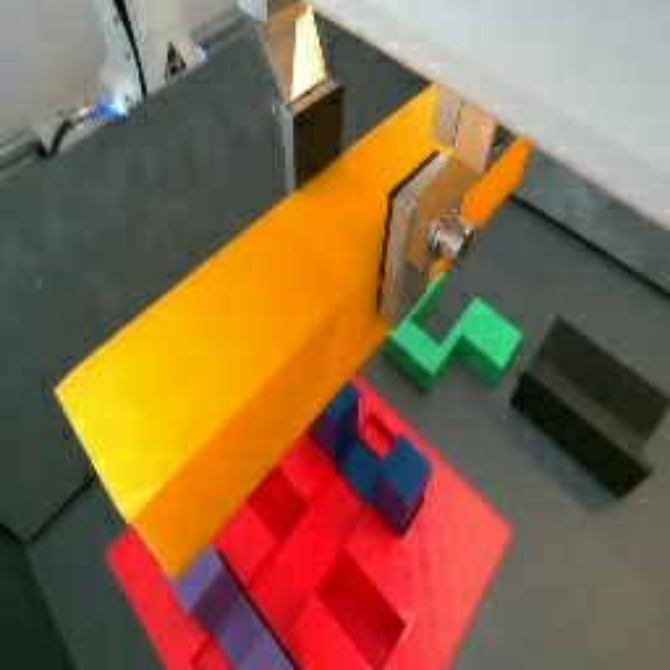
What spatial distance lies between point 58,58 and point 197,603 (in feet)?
2.934

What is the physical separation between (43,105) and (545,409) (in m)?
0.975

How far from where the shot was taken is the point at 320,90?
0.148 meters

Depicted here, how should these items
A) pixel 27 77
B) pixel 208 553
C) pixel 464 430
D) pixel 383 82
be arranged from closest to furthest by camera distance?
pixel 208 553
pixel 464 430
pixel 383 82
pixel 27 77

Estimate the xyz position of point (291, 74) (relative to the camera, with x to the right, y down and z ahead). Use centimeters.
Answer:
(-1.2, -6.8, 14.1)

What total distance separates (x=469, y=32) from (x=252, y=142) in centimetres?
46.4

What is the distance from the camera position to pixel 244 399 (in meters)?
0.114

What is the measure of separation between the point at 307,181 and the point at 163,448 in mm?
93

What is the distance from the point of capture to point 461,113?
109 mm

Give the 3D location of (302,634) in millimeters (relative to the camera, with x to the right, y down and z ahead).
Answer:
(-18, 161, 295)

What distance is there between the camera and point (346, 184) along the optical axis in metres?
0.161

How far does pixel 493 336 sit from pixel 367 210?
33.2 centimetres

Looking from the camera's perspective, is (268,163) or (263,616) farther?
(268,163)

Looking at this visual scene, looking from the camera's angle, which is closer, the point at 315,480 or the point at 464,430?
the point at 315,480

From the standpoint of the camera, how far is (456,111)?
11.2 cm

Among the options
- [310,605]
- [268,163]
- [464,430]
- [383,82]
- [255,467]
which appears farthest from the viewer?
[383,82]

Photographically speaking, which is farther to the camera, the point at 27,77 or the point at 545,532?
the point at 27,77

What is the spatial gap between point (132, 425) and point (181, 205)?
1.228 feet

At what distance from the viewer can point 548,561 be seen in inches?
14.36

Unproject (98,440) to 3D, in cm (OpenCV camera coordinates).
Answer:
(-6.0, 2.0, 10.6)

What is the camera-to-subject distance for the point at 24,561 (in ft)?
1.203

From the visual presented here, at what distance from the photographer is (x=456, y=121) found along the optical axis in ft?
0.370

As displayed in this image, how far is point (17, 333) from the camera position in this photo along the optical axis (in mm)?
365
